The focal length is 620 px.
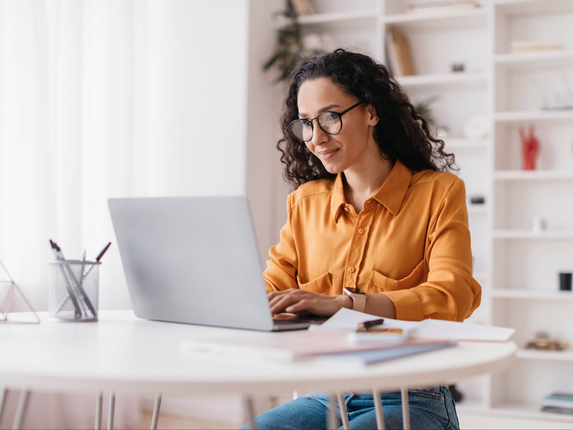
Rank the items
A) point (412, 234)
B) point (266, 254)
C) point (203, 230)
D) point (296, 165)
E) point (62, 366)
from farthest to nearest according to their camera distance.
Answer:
point (266, 254) > point (296, 165) > point (412, 234) > point (203, 230) > point (62, 366)

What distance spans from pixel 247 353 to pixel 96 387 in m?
0.18

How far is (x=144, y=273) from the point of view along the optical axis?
110 cm

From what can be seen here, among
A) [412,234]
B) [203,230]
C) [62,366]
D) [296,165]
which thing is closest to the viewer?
[62,366]

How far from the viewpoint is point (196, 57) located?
331 cm

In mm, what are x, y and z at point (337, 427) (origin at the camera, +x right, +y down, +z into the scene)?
(98, 408, 1195)

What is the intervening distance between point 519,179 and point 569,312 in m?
0.76

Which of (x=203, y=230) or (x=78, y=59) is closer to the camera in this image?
(x=203, y=230)

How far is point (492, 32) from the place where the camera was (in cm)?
327

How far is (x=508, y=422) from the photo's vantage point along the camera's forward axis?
201 centimetres

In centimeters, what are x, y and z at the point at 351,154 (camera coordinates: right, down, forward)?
(15, -14, 147)

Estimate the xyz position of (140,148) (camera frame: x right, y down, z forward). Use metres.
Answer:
(-0.75, -0.34, 3.18)

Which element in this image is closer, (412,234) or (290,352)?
(290,352)

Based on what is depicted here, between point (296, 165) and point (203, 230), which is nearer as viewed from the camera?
point (203, 230)

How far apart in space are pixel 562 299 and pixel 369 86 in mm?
2338

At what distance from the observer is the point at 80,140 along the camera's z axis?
2763 millimetres

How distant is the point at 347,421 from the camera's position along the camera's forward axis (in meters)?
1.11

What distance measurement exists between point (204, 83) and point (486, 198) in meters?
1.65

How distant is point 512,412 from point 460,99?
5.65 feet

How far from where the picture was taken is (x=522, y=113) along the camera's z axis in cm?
323

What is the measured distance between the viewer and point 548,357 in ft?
10.2

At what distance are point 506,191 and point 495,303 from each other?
2.05 feet

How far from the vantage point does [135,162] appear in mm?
3150
